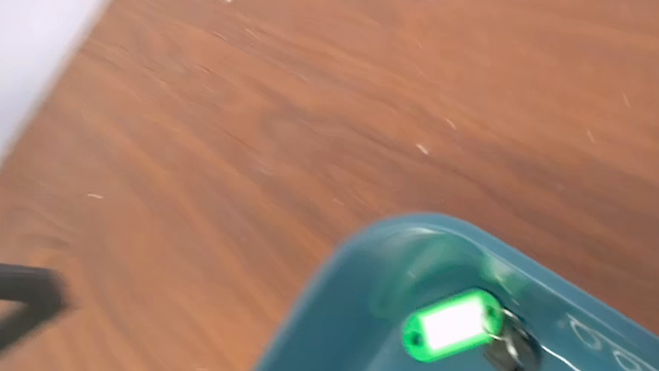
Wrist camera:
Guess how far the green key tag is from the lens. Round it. Its depth is about 22 centimetres.
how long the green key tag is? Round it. close to 5 centimetres
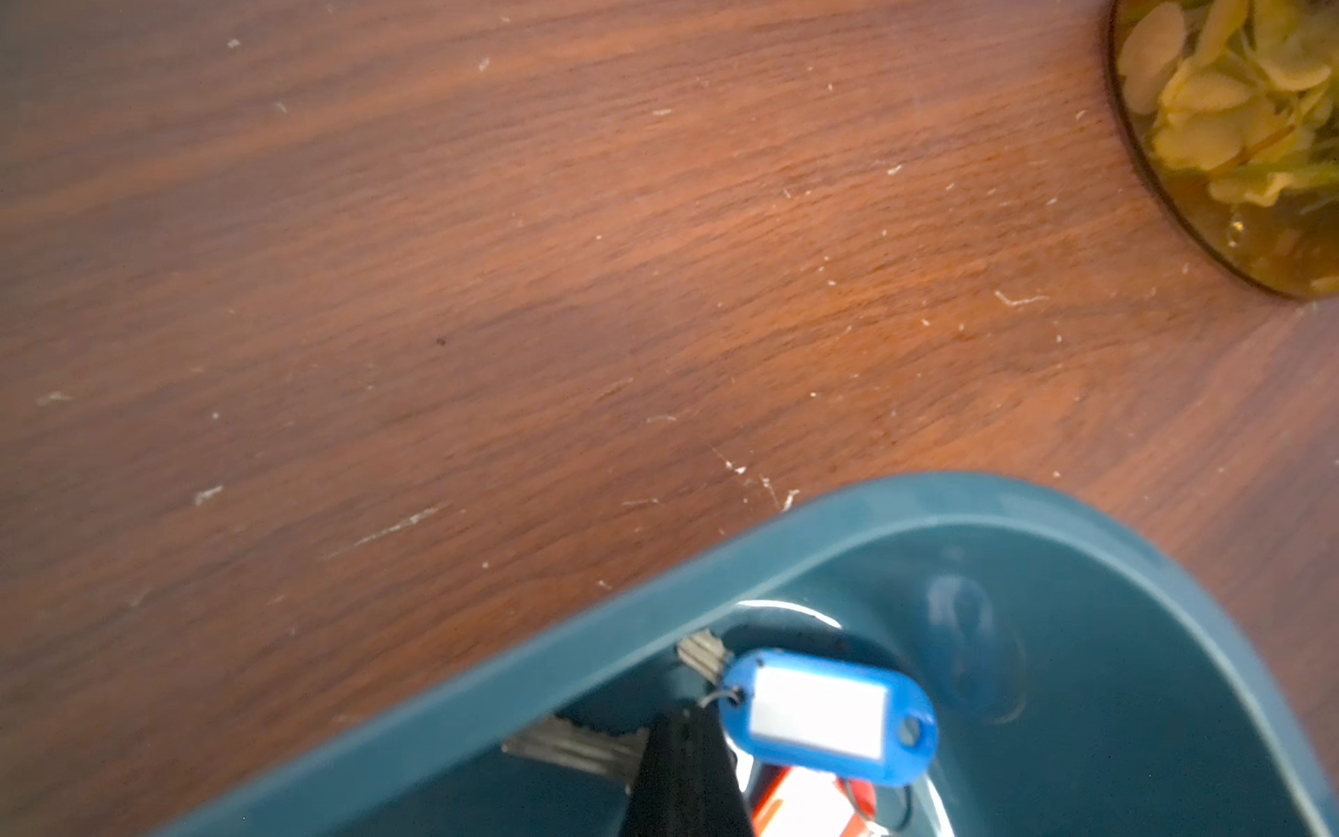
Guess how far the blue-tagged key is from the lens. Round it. Its depth is about 9 centimetres.
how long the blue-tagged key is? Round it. close to 4 centimetres
